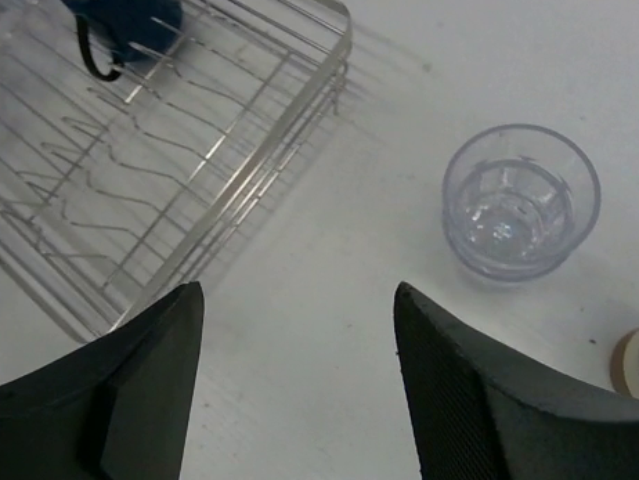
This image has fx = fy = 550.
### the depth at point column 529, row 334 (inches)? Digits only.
16.2

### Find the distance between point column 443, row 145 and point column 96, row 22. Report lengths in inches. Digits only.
12.5

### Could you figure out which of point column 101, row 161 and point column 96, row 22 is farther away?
point column 101, row 161

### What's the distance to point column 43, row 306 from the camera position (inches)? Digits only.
19.5

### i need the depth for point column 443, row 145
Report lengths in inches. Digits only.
18.2

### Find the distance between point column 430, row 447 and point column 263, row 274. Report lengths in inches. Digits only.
14.1

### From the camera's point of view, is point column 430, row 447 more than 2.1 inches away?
yes

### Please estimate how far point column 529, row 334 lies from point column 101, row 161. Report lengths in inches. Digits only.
16.3

